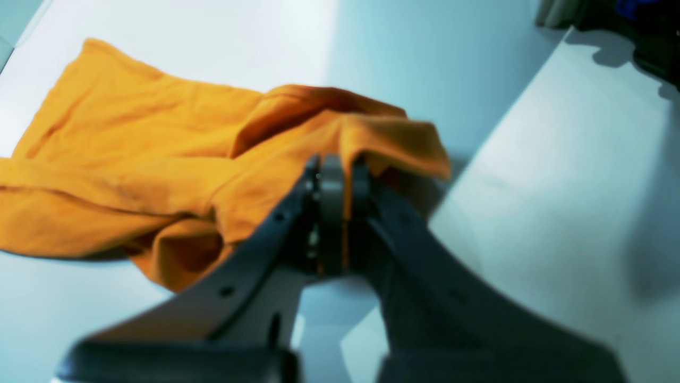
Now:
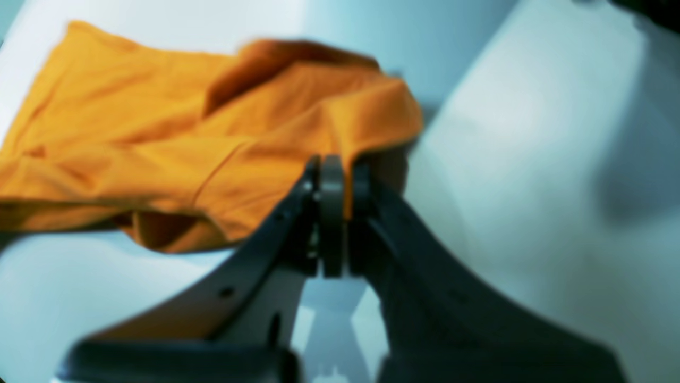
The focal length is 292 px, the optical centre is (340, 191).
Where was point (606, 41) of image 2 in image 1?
[628, 108]
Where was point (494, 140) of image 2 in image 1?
[520, 199]
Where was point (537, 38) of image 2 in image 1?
[560, 100]
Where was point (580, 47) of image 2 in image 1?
[603, 113]
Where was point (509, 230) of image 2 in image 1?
[536, 293]
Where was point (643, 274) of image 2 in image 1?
[672, 349]
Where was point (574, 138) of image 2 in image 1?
[599, 203]
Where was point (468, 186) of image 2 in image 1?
[493, 245]
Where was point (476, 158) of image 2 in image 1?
[502, 216]
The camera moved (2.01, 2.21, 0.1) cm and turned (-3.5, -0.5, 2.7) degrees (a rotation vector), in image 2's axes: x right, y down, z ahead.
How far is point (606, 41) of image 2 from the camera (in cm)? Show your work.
Same point in image 1: (628, 108)
Lens distortion: small
Without the rotation = (628, 108) rotated by (3.5, 0.5, -2.7) degrees = (634, 73)
Parallax in y = 73 - 41 = 32 px
Pixels from centre = 73 - 191 = -118 px
Depth = (focal length × move down - pixels from centre × move ahead) / parallax = (292 × 2.21 - (-118) × 0.1) / 32 = (645.32 - (-11.8)) / 32 = 657.12 / 32 = 20.5 cm
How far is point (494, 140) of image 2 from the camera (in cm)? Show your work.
Same point in image 1: (520, 199)
Lens distortion: small
Without the rotation = (520, 199) rotated by (3.5, 0.5, -2.7) degrees = (523, 173)
Parallax in y = 173 - 140 = 33 px
Pixels from centre = 173 - 191 = -18 px
Depth = (focal length × move down - pixels from centre × move ahead) / parallax = (292 × 2.21 - (-18) × 0.1) / 33 = (645.32 - (-1.8)) / 33 = 647.12 / 33 = 19.6 cm
